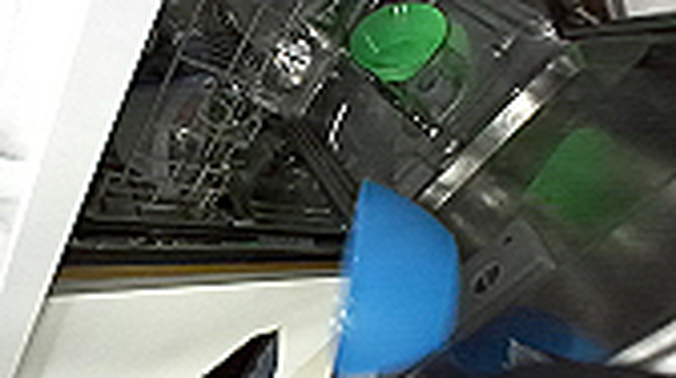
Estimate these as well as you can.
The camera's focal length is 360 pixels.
**Question:** Find the distance between the green bowl at column 400, row 42 and the camera.
**Answer:** The camera is 83.2 centimetres from the green bowl at column 400, row 42.

**Question:** What is the depth value of the point at column 368, row 150?
**Answer:** I'd estimate 90.6 centimetres.

**Question:** Which one's nearer, the point at column 70, row 207 or the point at column 376, row 34?
**Answer:** The point at column 70, row 207.

**Question:** How much farther from the camera is the point at column 440, row 126 than the point at column 34, row 195?
**Answer:** By about 47.0 centimetres.

**Question:** how far apart the point at column 368, row 150 and the green bowl at column 400, row 42
**Answer:** It's about 26.2 centimetres.

**Question:** Does the camera see the point at column 110, row 78 at a greater distance than the point at column 408, row 150? Return a boolean.
**Answer:** False

